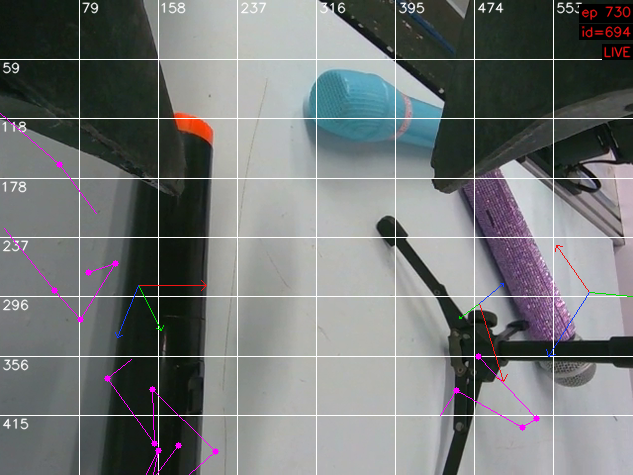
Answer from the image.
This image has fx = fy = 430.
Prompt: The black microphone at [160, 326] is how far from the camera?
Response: The camera is 0.169 m from the black microphone at [160, 326].

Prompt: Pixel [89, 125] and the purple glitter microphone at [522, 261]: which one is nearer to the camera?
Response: pixel [89, 125]

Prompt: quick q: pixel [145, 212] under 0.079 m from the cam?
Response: no

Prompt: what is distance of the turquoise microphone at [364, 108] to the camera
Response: Roughly 0.268 m from the viewpoint.

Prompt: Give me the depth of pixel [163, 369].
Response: I'd estimate 0.164 m.

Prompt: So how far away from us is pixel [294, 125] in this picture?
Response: That's 0.281 m.

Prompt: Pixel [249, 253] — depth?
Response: Roughly 0.240 m.

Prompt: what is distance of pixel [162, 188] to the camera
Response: The camera is 0.132 m from pixel [162, 188].

